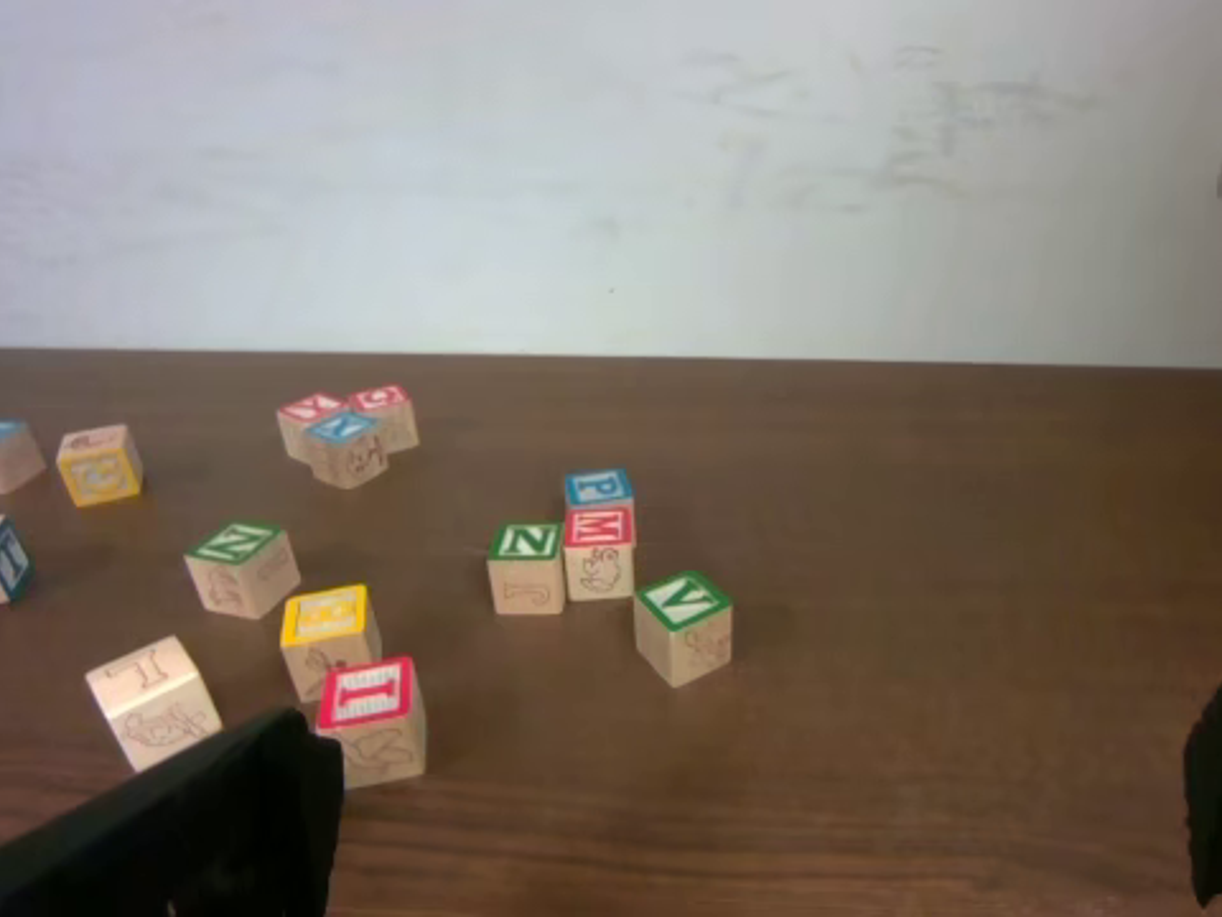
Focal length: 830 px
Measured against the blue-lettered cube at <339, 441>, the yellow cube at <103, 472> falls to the left in the image.
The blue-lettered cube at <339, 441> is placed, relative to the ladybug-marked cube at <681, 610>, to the left in this shot.
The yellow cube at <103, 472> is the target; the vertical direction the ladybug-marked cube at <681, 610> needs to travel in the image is up.
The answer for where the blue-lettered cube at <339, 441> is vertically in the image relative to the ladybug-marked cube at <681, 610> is up.
